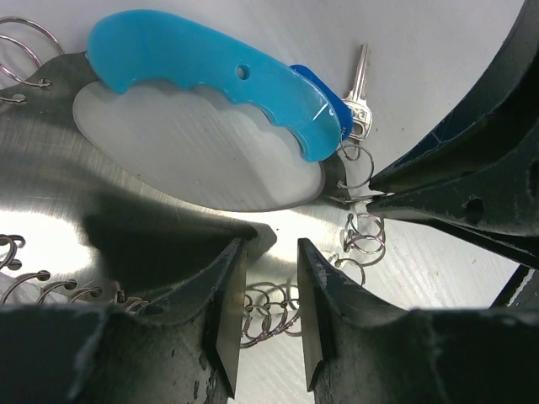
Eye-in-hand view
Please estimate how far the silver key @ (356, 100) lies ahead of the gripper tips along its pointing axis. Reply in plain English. The fingertips would come level with the silver key @ (356, 100) after a forward move of 7.5 centimeters.
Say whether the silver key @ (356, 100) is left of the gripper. no
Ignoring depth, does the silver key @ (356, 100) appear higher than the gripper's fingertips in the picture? Yes.
